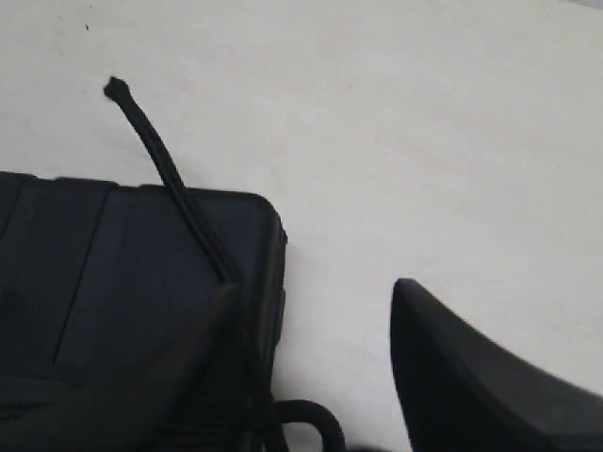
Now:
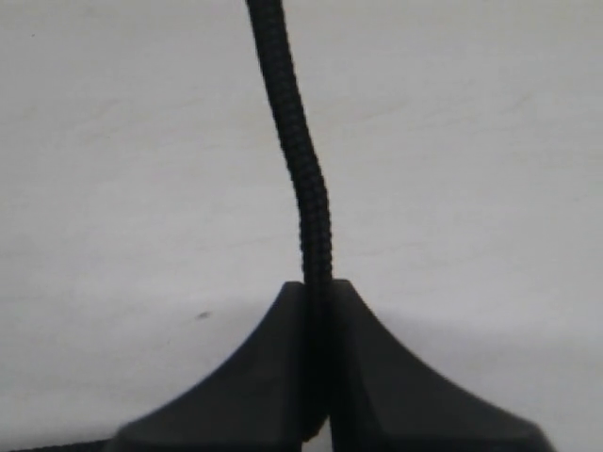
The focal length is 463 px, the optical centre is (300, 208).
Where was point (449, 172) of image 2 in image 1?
out of view
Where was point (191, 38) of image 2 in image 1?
[523, 231]
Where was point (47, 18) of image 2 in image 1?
[415, 178]
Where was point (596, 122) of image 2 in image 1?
out of view
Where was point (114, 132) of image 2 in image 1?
[455, 284]
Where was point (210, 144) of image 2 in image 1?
[528, 321]
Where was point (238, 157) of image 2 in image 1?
[549, 340]
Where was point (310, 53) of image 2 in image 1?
out of view
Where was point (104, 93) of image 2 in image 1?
[451, 251]
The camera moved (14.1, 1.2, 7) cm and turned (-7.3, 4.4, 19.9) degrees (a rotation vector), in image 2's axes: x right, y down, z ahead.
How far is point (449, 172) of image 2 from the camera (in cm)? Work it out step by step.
Match in image 1: out of view, so can't triangulate
Estimated depth ≈ 17.3 cm
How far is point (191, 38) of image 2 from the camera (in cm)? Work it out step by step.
Match in image 1: (523, 231)
Lens distortion: small
With the camera's turn undone = (523, 231) rotated by (7.3, -4.4, -19.9) degrees = (468, 103)
Disparity in x = 468 - 191 = 277 px
Pixels from centre = 468 - 300 = 168 px
Depth = (focal length · move right - pixels from centre · move ahead) / disparity = (463 · 14.1 - 168 · 7) / 277 = (6528.3 - 1176) / 277 = 5352.3 / 277 = 19.3 cm
